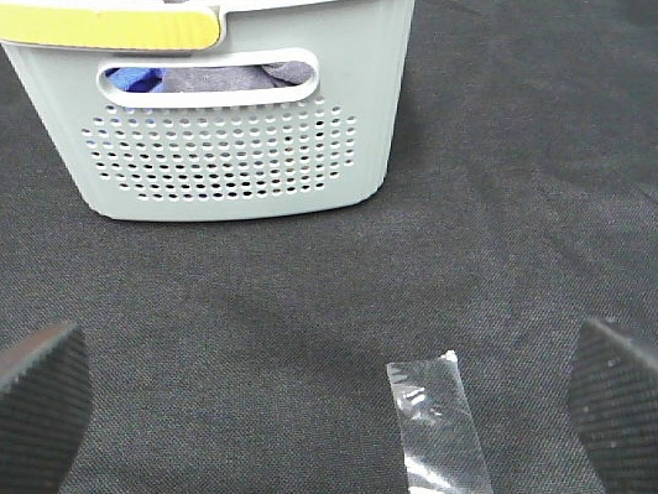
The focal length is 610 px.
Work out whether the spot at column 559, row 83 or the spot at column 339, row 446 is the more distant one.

the spot at column 559, row 83

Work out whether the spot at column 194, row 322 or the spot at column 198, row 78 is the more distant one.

the spot at column 194, row 322

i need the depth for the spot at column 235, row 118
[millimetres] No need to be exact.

roughly 368 mm

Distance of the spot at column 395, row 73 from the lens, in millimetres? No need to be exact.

roughly 364 mm

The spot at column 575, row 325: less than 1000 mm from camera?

yes

